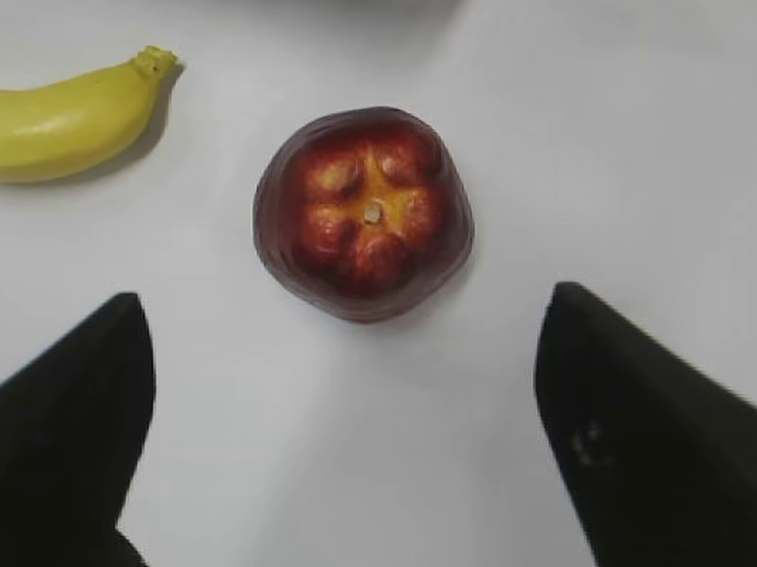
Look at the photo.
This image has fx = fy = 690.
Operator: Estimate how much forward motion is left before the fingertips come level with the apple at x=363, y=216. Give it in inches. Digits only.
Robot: 2.4
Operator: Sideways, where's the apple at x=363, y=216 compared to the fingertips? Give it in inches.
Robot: right: 0.2
